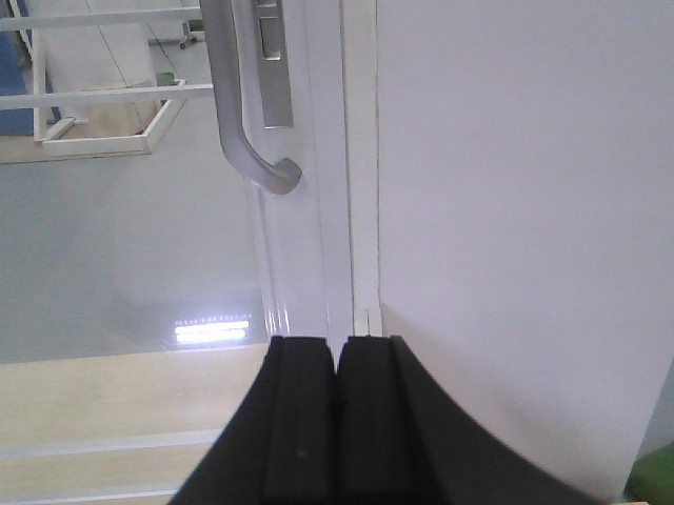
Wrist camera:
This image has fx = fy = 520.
the spot at (x=222, y=452) camera depth: 0.077 m
straight-line distance the spot at (x=326, y=89) to the white wall seen at (x=506, y=209): 0.245 m
range to the handle seen at (x=229, y=114): 0.500 m
closer: the spot at (x=290, y=460) or the white wall seen at (x=506, y=209): the spot at (x=290, y=460)
greater camera distance (the spot at (x=326, y=89), the spot at (x=369, y=200)): the spot at (x=369, y=200)
measured depth of the spot at (x=331, y=170): 0.511 m
